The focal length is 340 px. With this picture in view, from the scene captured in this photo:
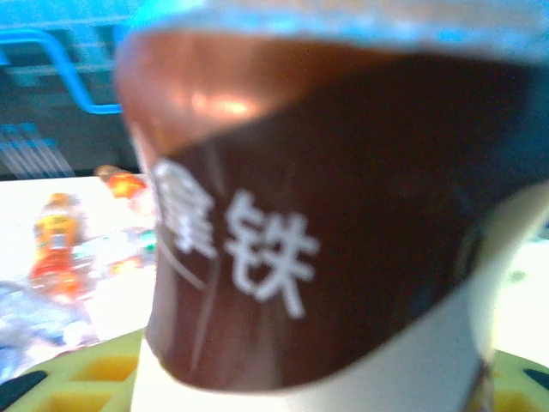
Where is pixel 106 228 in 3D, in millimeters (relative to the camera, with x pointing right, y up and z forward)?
(-318, -36, 628)

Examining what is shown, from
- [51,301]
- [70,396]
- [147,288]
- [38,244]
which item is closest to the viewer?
[70,396]

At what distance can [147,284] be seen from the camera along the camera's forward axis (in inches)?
17.82

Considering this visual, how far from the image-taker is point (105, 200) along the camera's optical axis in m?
0.68

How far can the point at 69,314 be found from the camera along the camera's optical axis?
1.548ft

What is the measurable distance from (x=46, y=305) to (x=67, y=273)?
54 millimetres

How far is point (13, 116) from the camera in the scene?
0.63 metres

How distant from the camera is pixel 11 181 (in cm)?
73.6

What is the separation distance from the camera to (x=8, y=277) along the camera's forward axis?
1.879 ft

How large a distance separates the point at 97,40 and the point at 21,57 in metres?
0.14

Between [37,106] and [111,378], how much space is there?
2.361 feet

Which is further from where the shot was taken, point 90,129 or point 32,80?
point 90,129

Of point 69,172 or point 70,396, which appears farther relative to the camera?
point 69,172

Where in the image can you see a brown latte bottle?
(326, 214)

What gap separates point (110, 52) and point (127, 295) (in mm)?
389

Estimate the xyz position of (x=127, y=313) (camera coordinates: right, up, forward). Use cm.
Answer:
(-20.1, -14.1, 45.3)

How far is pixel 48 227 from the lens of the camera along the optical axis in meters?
0.56

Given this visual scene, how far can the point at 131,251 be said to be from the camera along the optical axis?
0.53 metres
